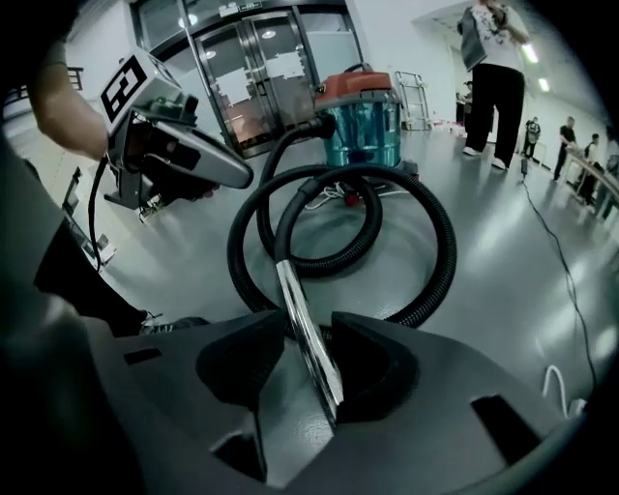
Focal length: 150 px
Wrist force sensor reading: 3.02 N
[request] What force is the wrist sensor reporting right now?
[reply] The wrist force sensor is reporting 3.02 N.
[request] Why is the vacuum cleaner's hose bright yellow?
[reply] The vacuum cleaner's hose is actually black, not yellow.
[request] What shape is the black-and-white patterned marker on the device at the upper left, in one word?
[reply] Square
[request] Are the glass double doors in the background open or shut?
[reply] Shut
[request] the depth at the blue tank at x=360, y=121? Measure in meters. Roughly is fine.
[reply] Estimated at 0.38 metres.
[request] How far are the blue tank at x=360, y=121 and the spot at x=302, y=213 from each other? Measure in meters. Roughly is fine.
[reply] Around 0.38 metres.
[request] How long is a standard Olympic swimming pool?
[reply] A standard Olympic swimming pool is 50 metres long.
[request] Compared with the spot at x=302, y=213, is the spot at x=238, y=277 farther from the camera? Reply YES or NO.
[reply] NO
